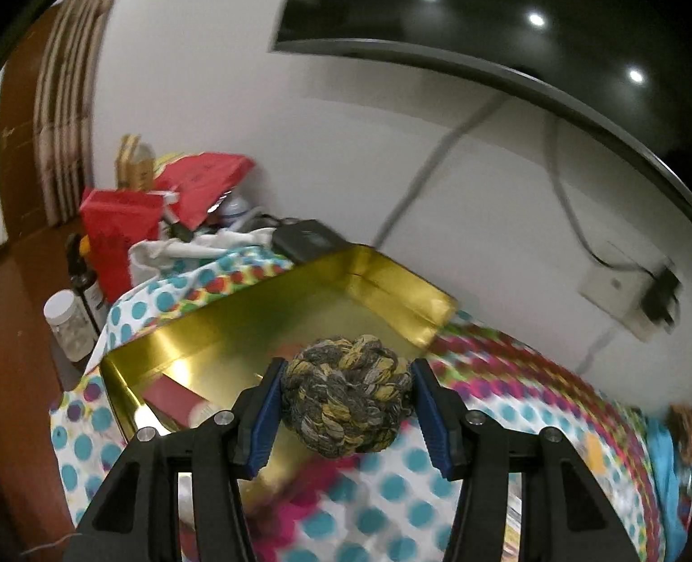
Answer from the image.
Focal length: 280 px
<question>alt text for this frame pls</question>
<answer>Gripper holding a braided ball above a cluttered table</answer>
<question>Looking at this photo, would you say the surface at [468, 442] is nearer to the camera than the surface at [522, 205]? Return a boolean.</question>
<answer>true</answer>
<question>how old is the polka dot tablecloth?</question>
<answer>Can't tell the tablecloth's age from a photo.</answer>
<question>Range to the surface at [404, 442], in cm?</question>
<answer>20.9 centimetres</answer>
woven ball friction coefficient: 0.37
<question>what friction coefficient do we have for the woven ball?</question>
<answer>0.37</answer>
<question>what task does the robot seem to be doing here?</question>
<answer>Looks like picking or placing a woven ball</answer>
